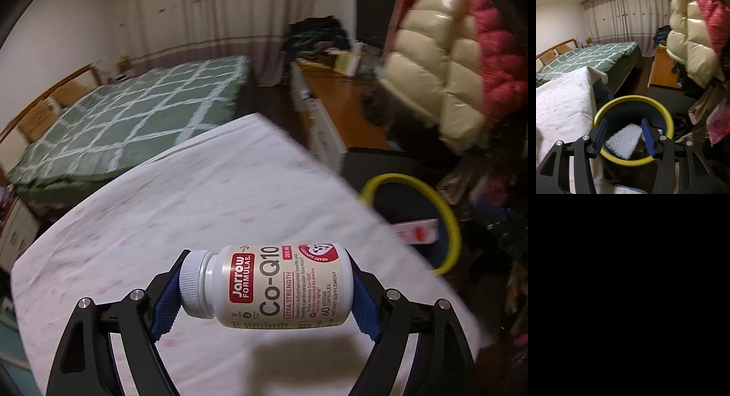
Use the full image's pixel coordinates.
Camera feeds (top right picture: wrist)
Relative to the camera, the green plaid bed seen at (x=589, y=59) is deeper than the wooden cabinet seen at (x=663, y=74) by eighteen inches.
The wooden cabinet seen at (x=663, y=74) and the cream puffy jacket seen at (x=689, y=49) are eighteen inches apart.
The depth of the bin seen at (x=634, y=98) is thirteen inches.
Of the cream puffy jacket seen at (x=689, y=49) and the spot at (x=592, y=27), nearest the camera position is the cream puffy jacket seen at (x=689, y=49).
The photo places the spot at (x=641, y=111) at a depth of thirteen inches.
